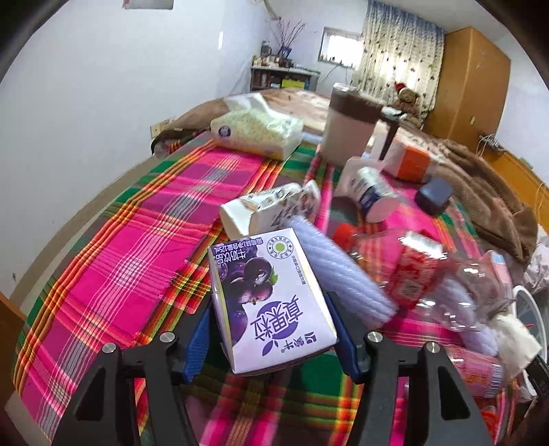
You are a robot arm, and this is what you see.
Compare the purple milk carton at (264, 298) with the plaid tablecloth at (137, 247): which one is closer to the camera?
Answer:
purple milk carton
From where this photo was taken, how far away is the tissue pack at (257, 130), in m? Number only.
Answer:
0.289
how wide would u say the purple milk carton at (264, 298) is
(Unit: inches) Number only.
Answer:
2.0
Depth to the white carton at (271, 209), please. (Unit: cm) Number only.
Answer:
15.3
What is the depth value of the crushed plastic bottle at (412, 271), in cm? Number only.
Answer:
12.4
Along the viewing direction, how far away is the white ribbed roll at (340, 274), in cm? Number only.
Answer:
14.3
